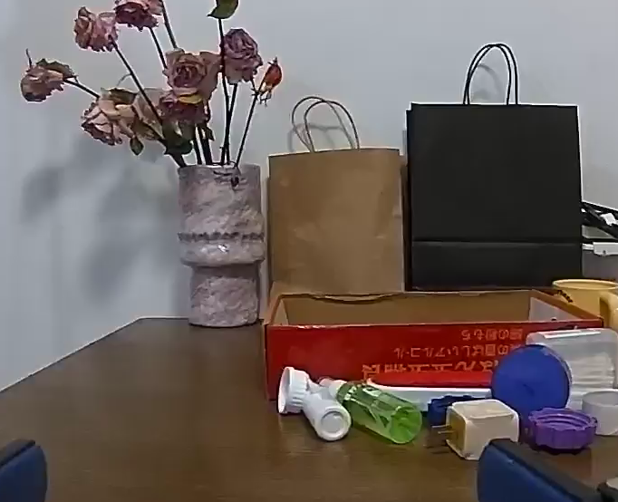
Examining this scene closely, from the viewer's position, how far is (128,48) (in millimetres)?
1079

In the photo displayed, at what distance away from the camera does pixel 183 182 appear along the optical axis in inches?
38.68

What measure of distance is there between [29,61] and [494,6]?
0.81 m

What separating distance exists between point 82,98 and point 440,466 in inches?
36.00

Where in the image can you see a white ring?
[608,410]

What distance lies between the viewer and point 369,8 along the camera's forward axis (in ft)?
3.43

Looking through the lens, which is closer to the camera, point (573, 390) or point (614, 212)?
point (573, 390)

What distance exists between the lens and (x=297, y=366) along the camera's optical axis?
0.61 metres

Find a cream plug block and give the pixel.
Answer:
(481,429)

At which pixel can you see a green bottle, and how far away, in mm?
[381, 410], 503 mm

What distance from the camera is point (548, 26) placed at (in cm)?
101.8

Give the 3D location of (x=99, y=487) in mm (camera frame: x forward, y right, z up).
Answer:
(411, -137, -156)

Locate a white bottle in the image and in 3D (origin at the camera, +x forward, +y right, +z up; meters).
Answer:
(313, 400), at (0.528, 0.005, -0.118)

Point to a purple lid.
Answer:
(563, 429)

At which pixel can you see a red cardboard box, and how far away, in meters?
(413, 350), 0.605 meters

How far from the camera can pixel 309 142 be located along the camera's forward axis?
42.04 inches

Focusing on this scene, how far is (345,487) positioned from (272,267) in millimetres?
642

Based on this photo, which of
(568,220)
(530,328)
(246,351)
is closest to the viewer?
(530,328)

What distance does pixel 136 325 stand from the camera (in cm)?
99.5

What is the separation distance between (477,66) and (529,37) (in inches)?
4.07

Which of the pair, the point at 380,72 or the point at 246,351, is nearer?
the point at 246,351

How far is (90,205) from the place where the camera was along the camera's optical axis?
3.662ft

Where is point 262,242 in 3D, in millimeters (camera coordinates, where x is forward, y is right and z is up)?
(1018, -70, 13)
